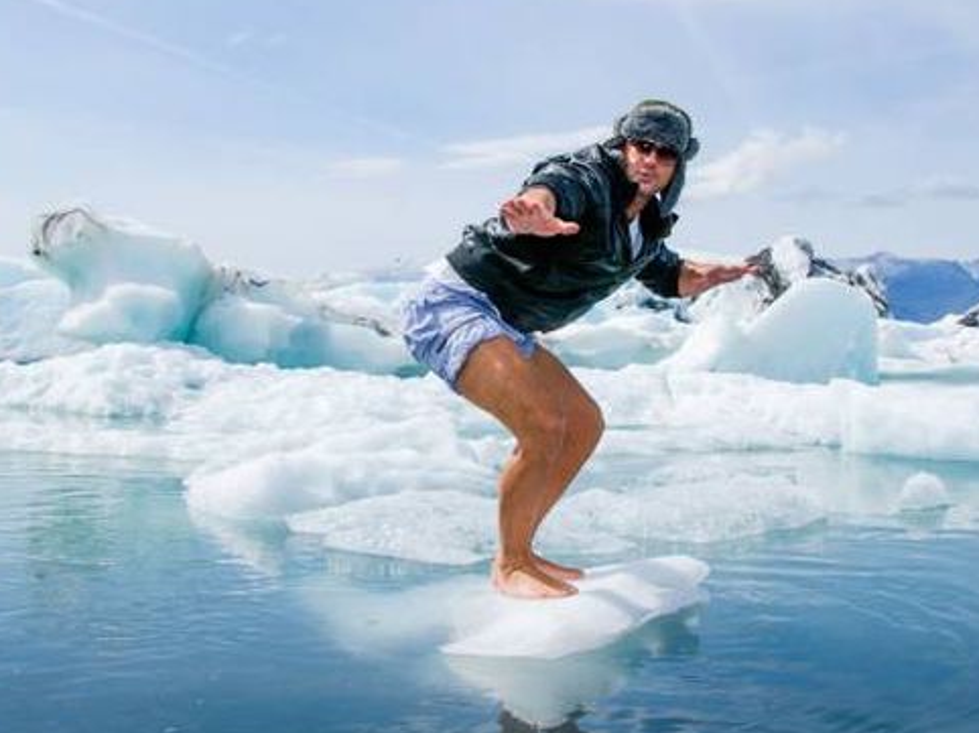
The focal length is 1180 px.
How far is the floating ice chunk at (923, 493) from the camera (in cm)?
614.8
